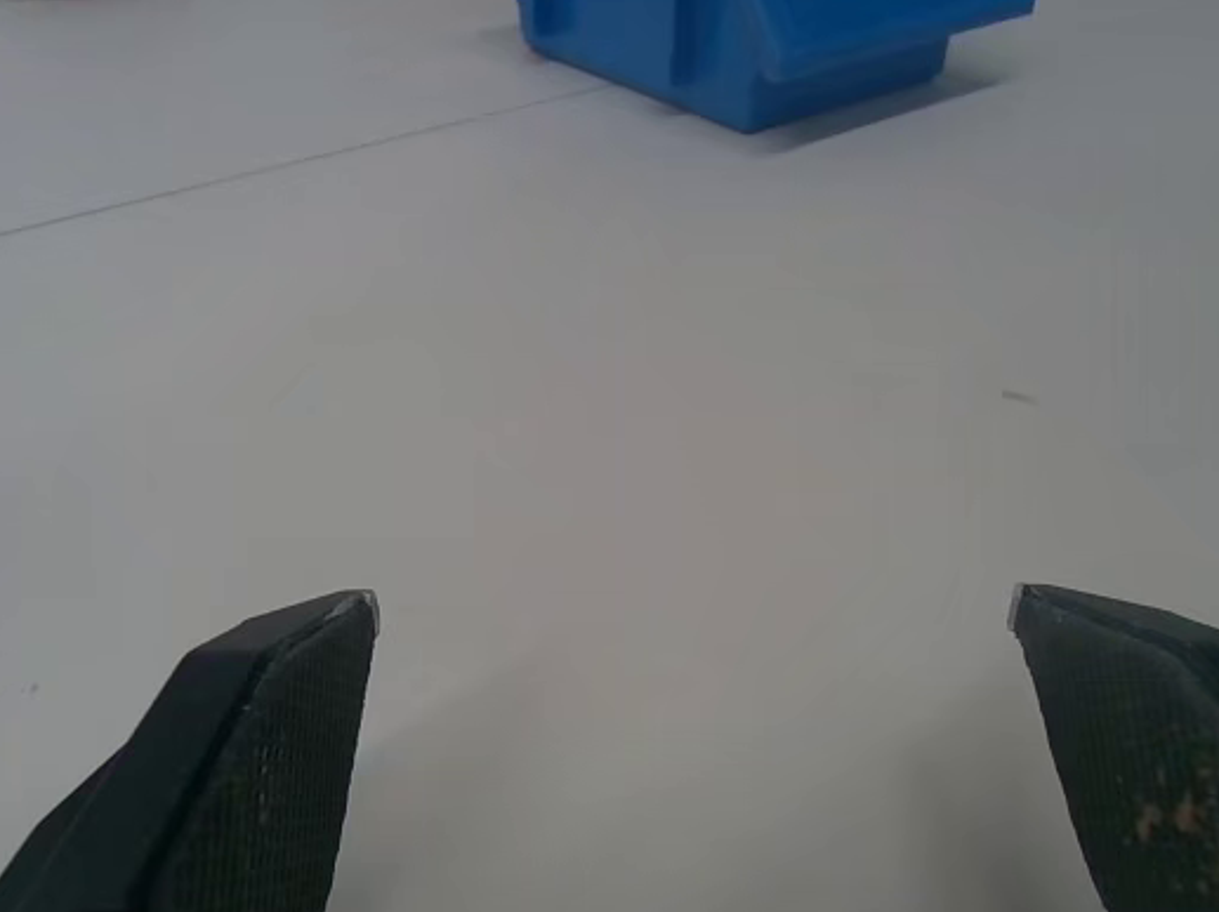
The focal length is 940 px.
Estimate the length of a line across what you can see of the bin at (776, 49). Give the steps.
Actual span ~ 16.2 cm
Opposite edges: (531, 49), (946, 49)
Apparent span = 946 - 531 = 415 px
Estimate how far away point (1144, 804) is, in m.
0.076
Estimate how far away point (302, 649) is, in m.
0.081
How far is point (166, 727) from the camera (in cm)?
6.9
